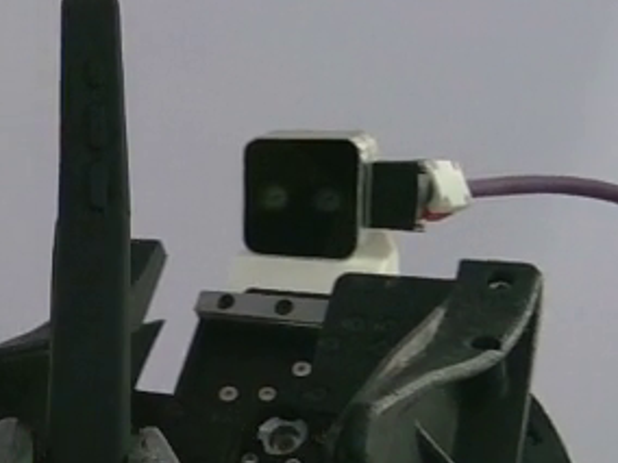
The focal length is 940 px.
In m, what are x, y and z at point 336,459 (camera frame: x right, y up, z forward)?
(0.005, -0.043, 0.178)

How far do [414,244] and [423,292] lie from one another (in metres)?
0.557

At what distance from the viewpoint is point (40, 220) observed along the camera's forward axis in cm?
85.2

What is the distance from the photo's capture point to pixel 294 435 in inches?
10.84

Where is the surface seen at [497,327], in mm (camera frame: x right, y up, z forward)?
(47, -25, 256)

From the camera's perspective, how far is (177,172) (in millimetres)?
851

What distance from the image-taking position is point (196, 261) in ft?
2.751

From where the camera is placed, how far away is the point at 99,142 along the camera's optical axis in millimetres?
152

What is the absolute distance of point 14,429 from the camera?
127mm

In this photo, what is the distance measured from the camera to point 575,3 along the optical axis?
0.857 metres

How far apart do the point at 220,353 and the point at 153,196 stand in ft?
1.842

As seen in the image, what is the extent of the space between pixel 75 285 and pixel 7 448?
0.101 ft

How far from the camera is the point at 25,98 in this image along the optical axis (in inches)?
34.33

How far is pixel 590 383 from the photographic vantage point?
0.825 meters

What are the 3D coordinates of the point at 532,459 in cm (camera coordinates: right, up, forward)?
(7.3, -7.7, 32.9)

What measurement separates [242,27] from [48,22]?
183 millimetres

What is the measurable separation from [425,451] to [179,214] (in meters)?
0.647
